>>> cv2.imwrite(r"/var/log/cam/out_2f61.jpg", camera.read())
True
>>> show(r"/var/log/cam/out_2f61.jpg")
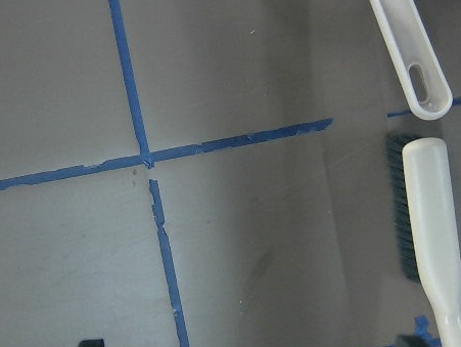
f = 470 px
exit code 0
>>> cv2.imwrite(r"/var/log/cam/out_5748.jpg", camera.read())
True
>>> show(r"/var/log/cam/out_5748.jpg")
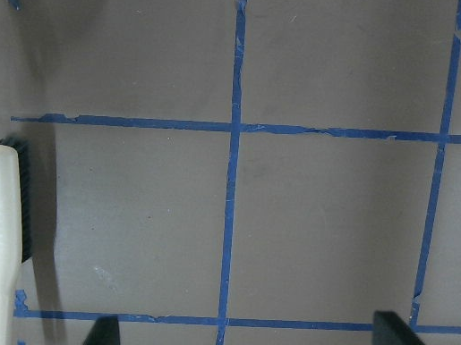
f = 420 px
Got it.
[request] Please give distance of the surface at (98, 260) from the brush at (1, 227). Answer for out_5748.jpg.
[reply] ~11.6 centimeters
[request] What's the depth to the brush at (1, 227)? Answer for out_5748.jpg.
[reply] ~41.6 centimeters
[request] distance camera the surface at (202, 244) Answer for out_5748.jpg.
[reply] ~49.0 centimeters
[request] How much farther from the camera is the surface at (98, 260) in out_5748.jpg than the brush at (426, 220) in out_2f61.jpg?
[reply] 6.9 centimeters
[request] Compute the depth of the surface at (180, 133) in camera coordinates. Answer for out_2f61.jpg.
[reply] ~46.1 centimeters
